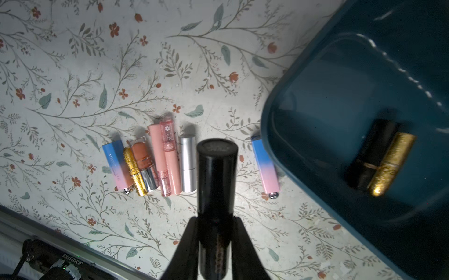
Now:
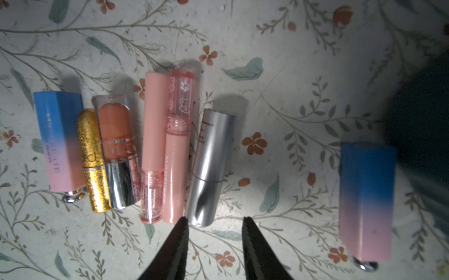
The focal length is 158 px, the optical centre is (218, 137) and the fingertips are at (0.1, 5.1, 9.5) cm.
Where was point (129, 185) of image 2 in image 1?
[153, 180]
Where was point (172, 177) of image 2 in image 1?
[171, 171]
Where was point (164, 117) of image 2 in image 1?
[161, 144]
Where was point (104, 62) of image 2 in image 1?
[128, 122]
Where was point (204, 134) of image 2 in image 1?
[180, 149]
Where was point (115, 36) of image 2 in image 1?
[131, 108]
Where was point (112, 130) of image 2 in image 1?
[140, 155]
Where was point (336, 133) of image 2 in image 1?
[247, 133]
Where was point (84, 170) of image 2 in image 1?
[131, 176]
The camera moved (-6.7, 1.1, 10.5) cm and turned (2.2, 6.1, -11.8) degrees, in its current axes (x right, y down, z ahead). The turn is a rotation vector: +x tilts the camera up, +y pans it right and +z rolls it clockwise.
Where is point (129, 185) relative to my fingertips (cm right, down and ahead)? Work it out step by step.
Match in image 1: (153, 180)
Lens distortion: small, but non-square pixels can throw off triangulation
Estimated depth ≈ 11.4 cm
Right of the camera ≈ -6.4 cm
Down from the camera ≈ 3.3 cm
From the fingertips = (right, down, depth) - fingertips = (-6.4, 3.3, 11.4) - (0.1, 5.1, 9.5) = (-6.5, -1.8, 1.9) cm
Between the fingers? no
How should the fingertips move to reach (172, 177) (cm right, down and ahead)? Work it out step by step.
Match in image 1: (171, 171)
Lens distortion: small
Corrected for the turn = (171, 171) rotated by (-2.2, -6.1, 11.8) degrees = (145, 166)
Disparity in x = 145 - 172 = -27 px
Pixels from centre = 145 - 218 = -73 px
Depth = (focal length × move right - pixels from centre × move ahead) / disparity = (158 × (-6.7) - (-73) × 10.5) / (-27) = (-1058.6 - (-766.5)) / (-27) = -292.1 / (-27) = 10.8 cm
Right of the camera ≈ -3.1 cm
Down from the camera ≈ 2.6 cm
From the fingertips = (right, down, depth) - fingertips = (-3.1, 2.6, 10.8) - (0.1, 5.1, 9.5) = (-3.2, -2.5, 1.3) cm
Between the fingers? no
